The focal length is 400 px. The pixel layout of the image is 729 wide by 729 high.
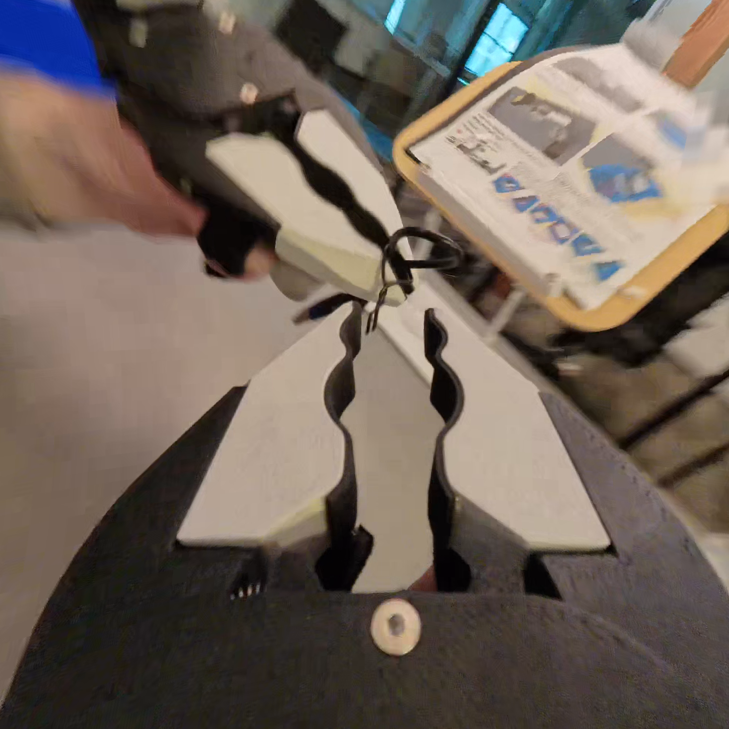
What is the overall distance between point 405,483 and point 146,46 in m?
0.33

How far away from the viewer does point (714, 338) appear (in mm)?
3444

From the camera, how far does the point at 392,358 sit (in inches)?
18.91

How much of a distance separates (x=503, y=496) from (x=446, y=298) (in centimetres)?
60.8

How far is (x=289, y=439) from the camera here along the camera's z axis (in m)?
0.08

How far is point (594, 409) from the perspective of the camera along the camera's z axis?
2336 mm

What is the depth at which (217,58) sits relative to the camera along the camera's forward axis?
0.16 meters

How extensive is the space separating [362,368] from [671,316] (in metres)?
1.78

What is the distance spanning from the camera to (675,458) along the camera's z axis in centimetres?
236.4

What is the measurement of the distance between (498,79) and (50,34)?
1.793ft

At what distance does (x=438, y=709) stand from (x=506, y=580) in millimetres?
19

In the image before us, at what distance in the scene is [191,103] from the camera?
0.496 feet

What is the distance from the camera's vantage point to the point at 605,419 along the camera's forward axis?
7.560 feet

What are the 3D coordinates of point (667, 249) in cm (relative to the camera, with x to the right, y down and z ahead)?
(31.2, -11.9, 38.6)

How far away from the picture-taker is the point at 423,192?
1.523ft

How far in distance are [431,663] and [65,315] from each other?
0.38m

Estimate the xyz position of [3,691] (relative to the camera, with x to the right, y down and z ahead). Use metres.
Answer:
(-0.159, 0.145, 0.200)

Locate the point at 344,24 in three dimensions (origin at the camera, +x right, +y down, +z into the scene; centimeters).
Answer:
(-4.6, -91.2, 105.2)
